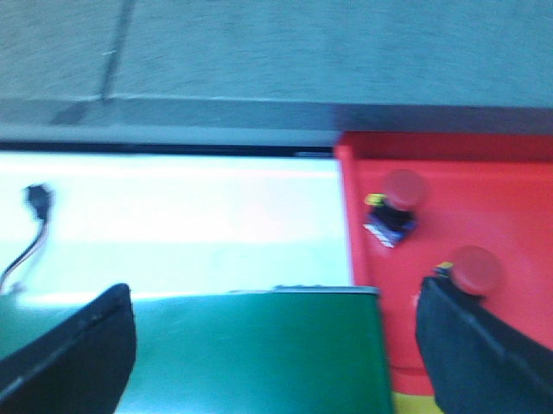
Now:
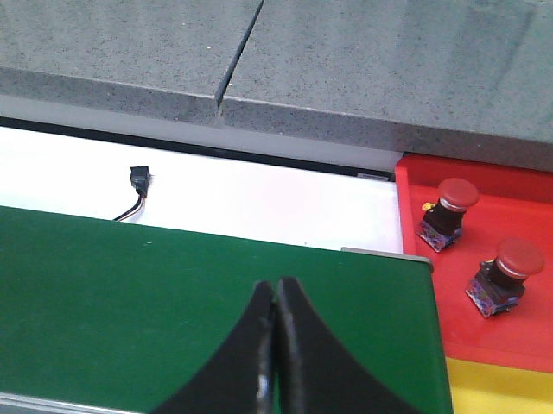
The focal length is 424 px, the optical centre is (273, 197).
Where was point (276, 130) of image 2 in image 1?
[187, 124]
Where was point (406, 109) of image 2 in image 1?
[338, 82]
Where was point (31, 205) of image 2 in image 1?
out of view
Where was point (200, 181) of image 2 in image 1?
[107, 194]
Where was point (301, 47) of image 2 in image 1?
[205, 0]
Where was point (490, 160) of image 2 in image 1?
[440, 130]
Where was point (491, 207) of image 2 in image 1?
[444, 176]
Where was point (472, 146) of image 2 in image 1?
[418, 118]
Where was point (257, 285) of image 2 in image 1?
on the gripper
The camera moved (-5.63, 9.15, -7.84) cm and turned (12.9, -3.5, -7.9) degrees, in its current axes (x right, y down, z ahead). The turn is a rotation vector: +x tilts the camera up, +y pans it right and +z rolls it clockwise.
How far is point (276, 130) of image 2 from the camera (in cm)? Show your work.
In image 1: (187, 124)
Lens distortion: small
Without the rotation = (187, 124) rotated by (-12.9, 3.5, 7.9) degrees = (219, 211)
Disparity in y = 211 - 130 = 81 px
Pixels from centre = 211 - 197 = 14 px
Depth = (focal length * move down - pixels from centre * move ahead) / disparity = (424 * 9.15 - 14 * (-7.84)) / 81 = (3879.6 - (-109.76)) / 81 = 3989.36 / 81 = 49.3 cm
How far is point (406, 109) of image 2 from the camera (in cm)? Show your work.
In image 1: (338, 82)
Lens distortion: small
Without the rotation = (338, 82) rotated by (-12.9, 3.5, 7.9) degrees = (371, 191)
Disparity in y = 191 - 109 = 82 px
Pixels from centre = 191 - 197 = -6 px
Depth = (focal length * move down - pixels from centre * move ahead) / disparity = (424 * 9.15 - (-6) * (-7.84)) / 82 = (3879.6 - 47.04) / 82 = 3832.56 / 82 = 46.7 cm
